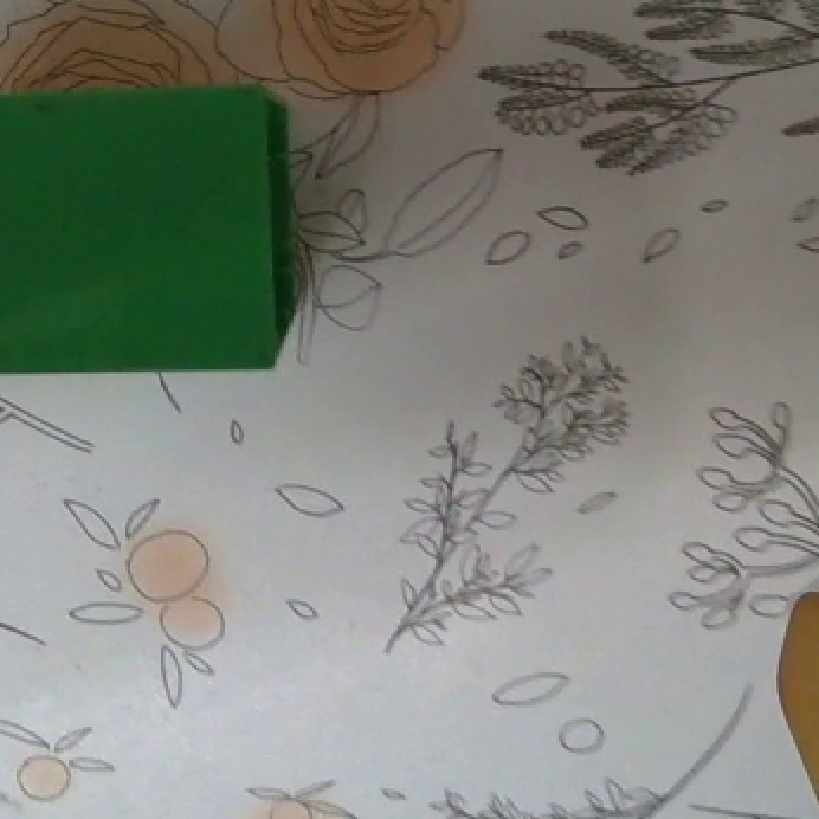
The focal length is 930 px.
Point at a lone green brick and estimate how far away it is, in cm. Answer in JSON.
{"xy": [105, 230], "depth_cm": 10.2}
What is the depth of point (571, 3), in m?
0.13
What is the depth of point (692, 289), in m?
0.13
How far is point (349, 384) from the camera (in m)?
0.14
